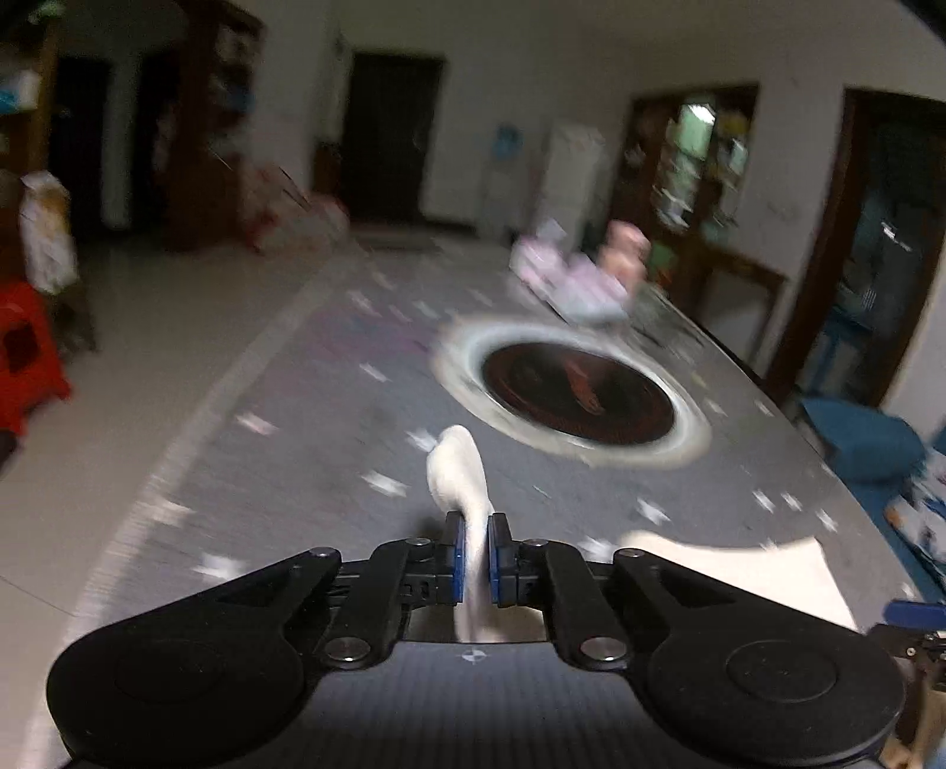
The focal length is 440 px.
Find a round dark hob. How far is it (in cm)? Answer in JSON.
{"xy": [589, 396], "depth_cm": 46.7}
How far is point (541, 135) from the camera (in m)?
3.968
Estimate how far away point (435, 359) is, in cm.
46.6
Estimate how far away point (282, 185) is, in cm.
326.6
